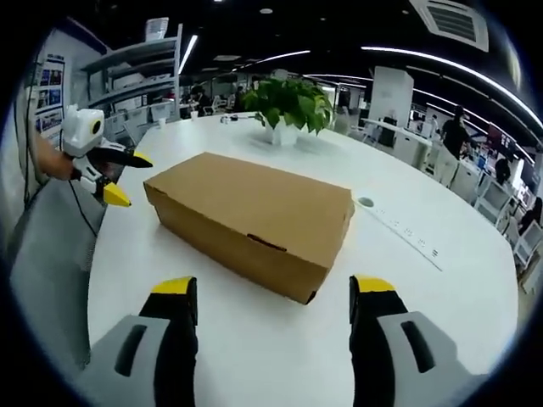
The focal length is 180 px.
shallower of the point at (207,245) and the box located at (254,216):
The box located at (254,216).
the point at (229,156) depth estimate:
58.7 centimeters.
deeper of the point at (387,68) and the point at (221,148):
The point at (387,68).
